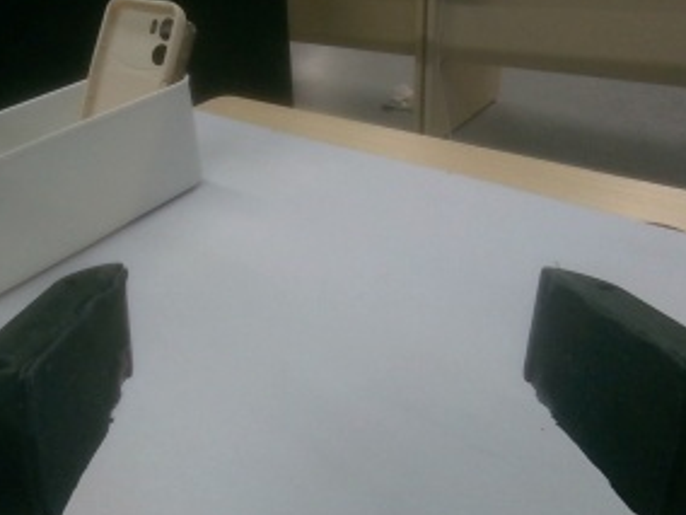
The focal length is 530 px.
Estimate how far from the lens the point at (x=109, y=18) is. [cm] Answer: I'd estimate 43.1 cm.
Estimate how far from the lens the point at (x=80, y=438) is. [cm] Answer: I'd estimate 7.3 cm.
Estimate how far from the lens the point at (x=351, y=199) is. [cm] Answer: I'd estimate 42.6 cm.
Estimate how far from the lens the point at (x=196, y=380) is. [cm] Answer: I'd estimate 28.1 cm.
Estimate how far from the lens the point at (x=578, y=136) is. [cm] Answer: I'd estimate 200.9 cm.
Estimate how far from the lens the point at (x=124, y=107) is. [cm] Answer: I'd estimate 36.7 cm.
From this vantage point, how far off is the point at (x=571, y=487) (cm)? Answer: It's roughly 22.9 cm from the lens.
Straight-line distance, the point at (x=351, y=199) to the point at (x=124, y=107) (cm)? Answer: Looks like 18.7 cm.
